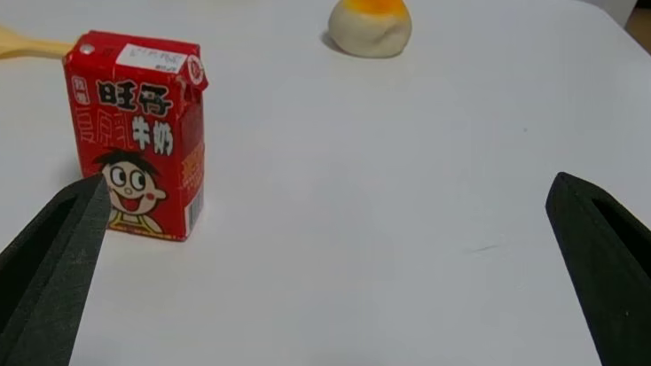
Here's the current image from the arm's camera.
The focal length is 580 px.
Q1. Estimate the distance from the camera to the red carton. Give it in inches. No need to be exact.
A1. 9

Q2. In this image, is the red carton narrower than 0.9 inches? True or false?
A2. False.

